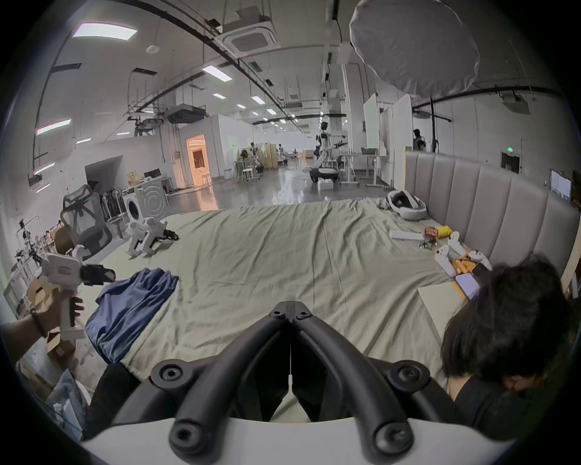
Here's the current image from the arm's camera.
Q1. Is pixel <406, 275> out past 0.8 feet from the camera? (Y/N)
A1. Y

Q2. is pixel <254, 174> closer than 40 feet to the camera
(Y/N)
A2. Y

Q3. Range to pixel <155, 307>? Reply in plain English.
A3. 1.2 feet, roughly.

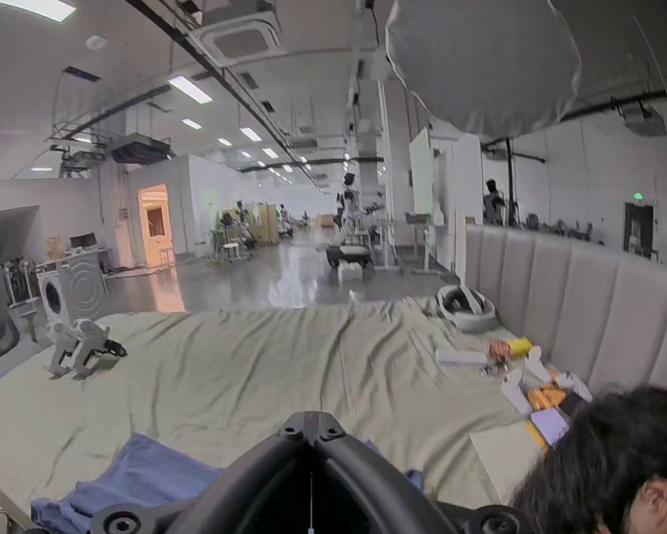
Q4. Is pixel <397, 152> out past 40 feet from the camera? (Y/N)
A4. N

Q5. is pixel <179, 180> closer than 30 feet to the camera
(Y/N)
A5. Y

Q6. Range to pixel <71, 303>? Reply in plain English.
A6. 5.9 feet, roughly.

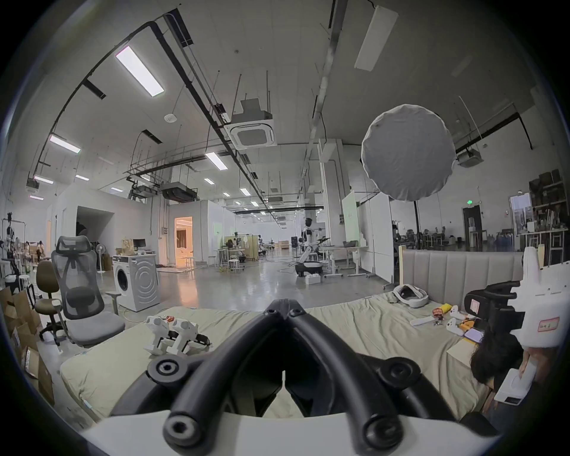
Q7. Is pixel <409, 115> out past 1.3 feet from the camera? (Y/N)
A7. Y

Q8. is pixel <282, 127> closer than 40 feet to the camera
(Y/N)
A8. Y

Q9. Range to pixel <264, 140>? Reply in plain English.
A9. 11.5 feet, roughly.

